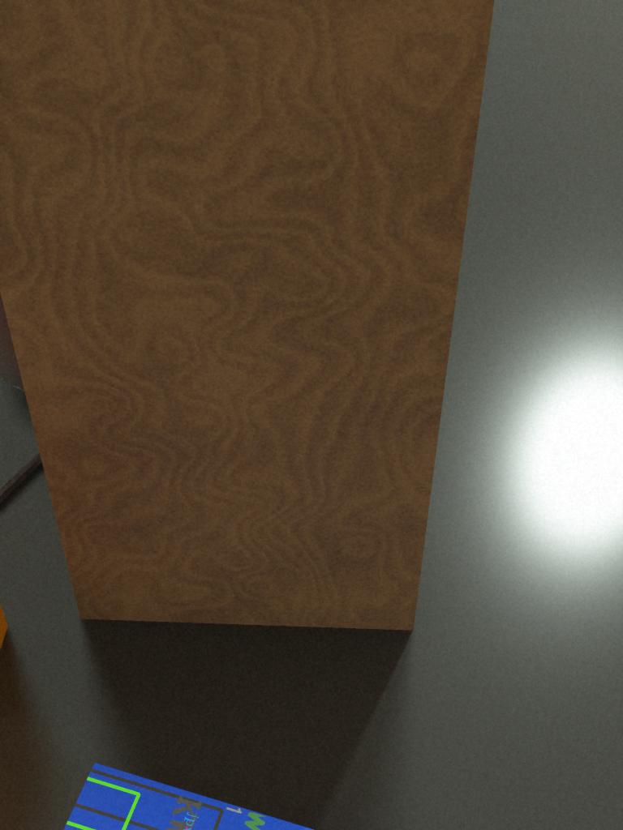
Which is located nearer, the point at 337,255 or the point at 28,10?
the point at 28,10

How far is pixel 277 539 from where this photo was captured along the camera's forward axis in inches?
22.68

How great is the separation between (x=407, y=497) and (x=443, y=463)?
0.162m

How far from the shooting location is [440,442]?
71.7 cm

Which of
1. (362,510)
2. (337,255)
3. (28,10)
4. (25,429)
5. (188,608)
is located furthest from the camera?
(25,429)

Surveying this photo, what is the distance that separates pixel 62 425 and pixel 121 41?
0.190 metres

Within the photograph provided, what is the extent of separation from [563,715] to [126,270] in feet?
1.033

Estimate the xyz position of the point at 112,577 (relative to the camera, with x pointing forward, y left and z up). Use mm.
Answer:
(605, 99, -81)

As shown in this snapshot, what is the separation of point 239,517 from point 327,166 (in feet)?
0.666

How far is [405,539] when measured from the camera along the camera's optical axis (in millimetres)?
572

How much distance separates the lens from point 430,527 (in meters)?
0.676

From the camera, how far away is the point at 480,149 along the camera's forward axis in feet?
2.993

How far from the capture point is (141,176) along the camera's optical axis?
42.1 centimetres

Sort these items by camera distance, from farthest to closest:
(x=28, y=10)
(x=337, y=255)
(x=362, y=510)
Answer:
1. (x=362, y=510)
2. (x=337, y=255)
3. (x=28, y=10)

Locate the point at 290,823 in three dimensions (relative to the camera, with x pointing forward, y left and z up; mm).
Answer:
(534, 9, -180)

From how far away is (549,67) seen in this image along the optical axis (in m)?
0.988

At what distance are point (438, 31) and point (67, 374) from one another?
210 mm

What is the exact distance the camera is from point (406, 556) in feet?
1.911

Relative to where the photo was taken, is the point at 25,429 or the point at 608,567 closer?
the point at 608,567

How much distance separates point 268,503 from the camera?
556mm

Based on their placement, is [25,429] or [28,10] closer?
[28,10]

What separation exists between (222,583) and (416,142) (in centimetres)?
27.6

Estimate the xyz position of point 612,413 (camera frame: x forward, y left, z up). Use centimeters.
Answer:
(73.4, -18.1, 0.1)
